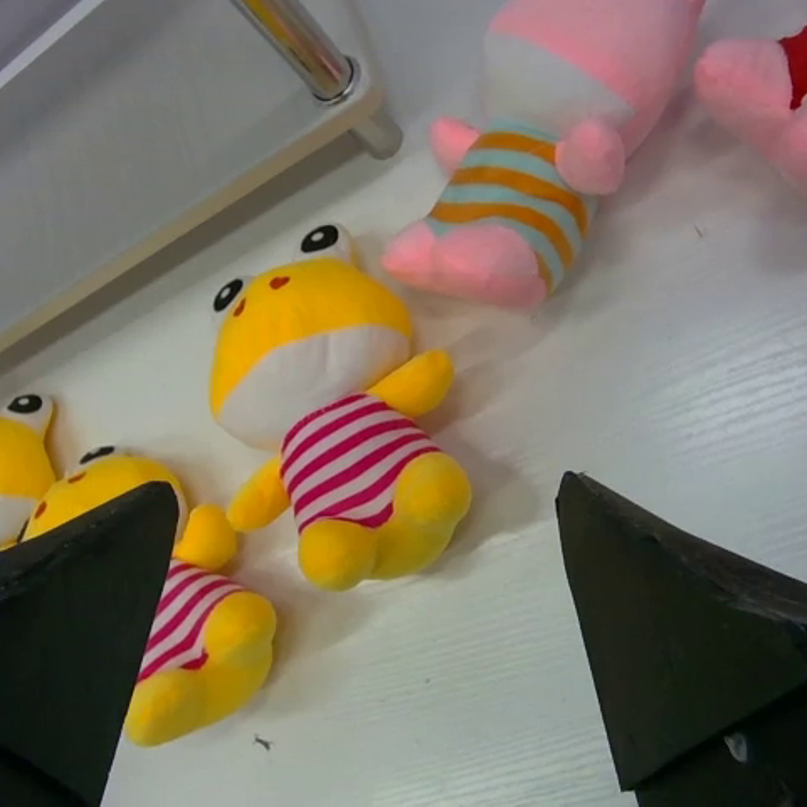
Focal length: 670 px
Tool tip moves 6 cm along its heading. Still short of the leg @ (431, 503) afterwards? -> Yes
